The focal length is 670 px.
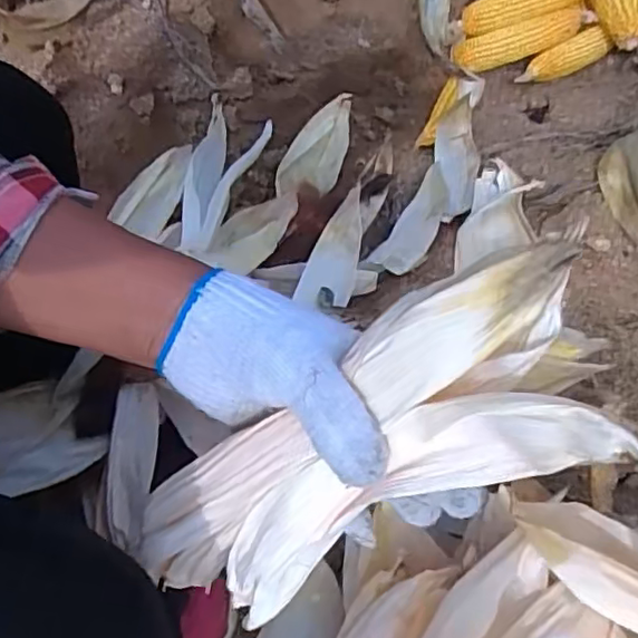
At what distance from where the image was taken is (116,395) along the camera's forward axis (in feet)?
2.27

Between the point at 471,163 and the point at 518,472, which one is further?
the point at 471,163

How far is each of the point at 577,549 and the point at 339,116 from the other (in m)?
0.62

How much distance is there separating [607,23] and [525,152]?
8.95 inches

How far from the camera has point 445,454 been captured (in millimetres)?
286

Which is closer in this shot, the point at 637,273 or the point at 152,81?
the point at 637,273

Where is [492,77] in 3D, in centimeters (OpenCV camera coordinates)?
(25.8, -36.0, 100.0)

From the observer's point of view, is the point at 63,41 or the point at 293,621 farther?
the point at 63,41

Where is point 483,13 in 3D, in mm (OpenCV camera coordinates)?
(241, -447, 980)

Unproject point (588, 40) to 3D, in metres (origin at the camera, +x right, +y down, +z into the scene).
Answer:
(0.384, -0.398, 0.959)

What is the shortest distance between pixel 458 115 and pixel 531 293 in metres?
0.73

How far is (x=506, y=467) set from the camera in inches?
10.78

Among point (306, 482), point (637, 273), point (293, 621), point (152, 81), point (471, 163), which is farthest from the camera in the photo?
point (471, 163)

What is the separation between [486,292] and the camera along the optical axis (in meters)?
0.26

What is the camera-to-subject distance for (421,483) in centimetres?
28.7

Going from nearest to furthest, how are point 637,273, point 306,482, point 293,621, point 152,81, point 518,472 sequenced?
point 518,472, point 306,482, point 293,621, point 637,273, point 152,81

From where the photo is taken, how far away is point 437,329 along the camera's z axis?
268 mm

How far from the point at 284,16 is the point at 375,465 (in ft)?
2.65

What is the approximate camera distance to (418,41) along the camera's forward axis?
0.97m

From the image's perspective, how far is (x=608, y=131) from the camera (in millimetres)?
842

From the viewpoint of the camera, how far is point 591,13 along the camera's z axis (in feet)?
3.14

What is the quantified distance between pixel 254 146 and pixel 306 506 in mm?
658

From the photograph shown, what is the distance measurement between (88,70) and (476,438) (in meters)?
0.77
